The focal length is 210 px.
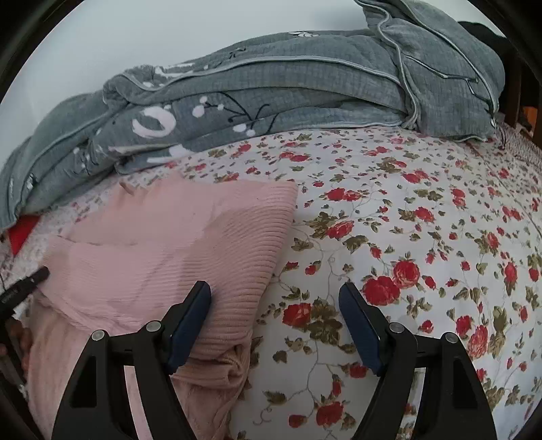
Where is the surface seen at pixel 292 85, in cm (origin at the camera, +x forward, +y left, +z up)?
(26.7, -2.7, 22.5)

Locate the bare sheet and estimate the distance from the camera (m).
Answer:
[407,237], 0.136 m

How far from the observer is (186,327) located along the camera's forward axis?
0.243 feet

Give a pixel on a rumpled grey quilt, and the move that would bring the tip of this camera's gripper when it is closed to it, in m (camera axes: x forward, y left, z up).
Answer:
(271, 90), offset (0.148, 0.006, 0.258)

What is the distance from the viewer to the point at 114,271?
0.139 m

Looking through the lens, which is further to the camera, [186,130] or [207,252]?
[186,130]

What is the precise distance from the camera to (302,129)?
30.8 cm

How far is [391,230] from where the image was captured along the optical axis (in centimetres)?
14.5

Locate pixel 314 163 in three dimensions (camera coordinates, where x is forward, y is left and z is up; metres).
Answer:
(0.239, -0.048, 0.081)

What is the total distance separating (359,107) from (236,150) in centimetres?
22.2

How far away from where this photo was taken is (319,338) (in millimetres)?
99

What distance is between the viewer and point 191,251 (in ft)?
0.474

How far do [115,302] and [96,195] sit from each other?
39.2 cm

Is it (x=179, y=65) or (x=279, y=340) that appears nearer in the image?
(x=279, y=340)

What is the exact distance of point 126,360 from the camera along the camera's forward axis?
0.173ft

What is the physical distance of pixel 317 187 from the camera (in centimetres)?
20.3

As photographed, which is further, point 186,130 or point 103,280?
point 186,130

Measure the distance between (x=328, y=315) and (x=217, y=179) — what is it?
0.708ft

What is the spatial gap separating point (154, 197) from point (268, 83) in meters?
0.238
